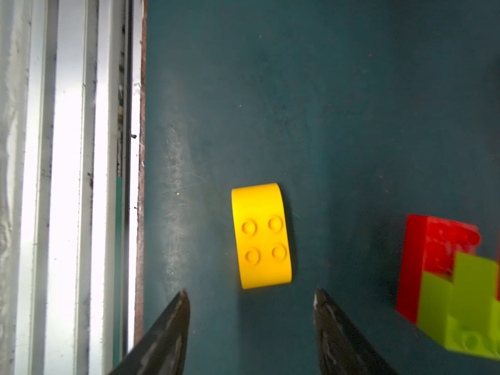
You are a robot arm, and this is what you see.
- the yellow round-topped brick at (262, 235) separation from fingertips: 4.4 centimetres
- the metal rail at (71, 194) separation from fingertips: 14.6 centimetres
